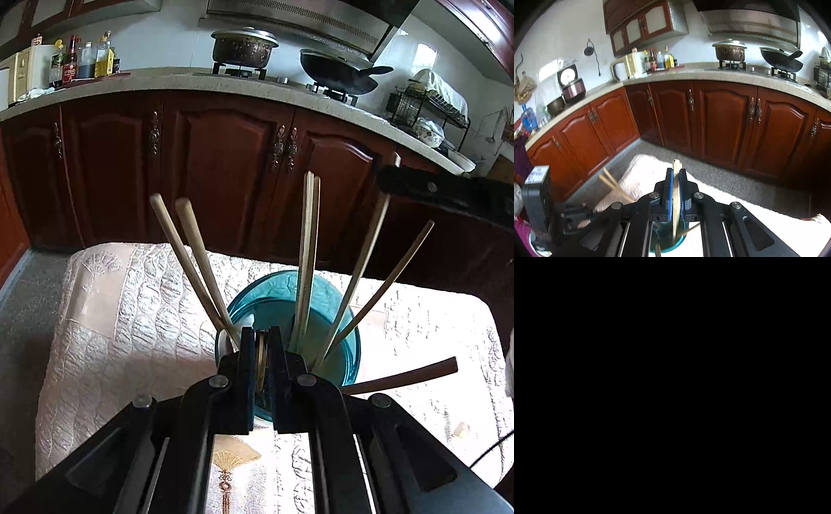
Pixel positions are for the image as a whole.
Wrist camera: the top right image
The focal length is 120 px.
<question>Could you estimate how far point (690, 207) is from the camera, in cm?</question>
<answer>Estimated at 7.5 cm.</answer>
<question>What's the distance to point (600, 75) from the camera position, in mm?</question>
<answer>I'd say 1275 mm.</answer>
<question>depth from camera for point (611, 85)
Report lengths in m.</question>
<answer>About 1.019 m.</answer>
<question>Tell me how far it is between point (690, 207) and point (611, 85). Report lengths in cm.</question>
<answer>Roughly 128.5 cm in a straight line.</answer>
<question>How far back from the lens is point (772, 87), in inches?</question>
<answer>It's about 16.3 in away.</answer>
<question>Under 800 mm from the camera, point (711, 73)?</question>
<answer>Yep.</answer>
